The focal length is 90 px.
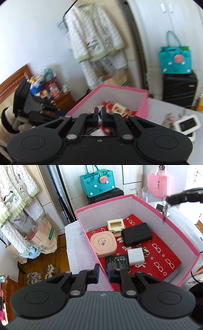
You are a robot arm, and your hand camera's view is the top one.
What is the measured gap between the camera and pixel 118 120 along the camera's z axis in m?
0.08

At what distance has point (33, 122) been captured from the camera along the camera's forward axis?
18.0 cm

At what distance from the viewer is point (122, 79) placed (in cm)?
114.7

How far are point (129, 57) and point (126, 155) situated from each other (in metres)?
1.22

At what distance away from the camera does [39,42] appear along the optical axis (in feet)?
3.37

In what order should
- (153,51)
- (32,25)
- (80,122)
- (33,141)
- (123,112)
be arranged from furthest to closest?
1. (32,25)
2. (153,51)
3. (123,112)
4. (80,122)
5. (33,141)

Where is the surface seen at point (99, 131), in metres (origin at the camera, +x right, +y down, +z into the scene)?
(-0.001, 0.143, 0.291)

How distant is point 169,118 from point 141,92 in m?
0.14

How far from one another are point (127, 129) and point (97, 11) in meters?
1.12

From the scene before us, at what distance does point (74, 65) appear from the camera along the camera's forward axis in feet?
4.78

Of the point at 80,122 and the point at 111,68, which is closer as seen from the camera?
the point at 80,122

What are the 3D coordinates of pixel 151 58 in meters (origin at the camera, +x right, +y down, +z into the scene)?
(0.538, -0.307, 0.835)

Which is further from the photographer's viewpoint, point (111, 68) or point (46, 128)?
point (111, 68)

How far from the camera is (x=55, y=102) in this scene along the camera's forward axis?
987 mm

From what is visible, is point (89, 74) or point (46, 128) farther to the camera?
point (89, 74)

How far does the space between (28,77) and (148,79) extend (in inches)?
60.26

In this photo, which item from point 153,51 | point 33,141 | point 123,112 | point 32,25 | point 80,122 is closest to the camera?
point 33,141

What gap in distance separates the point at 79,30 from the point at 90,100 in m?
0.70

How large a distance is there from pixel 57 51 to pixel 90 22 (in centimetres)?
72.3

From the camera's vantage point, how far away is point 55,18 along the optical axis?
1023 mm

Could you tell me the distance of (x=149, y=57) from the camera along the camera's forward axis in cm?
84.1

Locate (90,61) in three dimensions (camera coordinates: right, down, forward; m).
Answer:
(-0.088, -0.271, 0.918)

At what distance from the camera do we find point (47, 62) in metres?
1.18
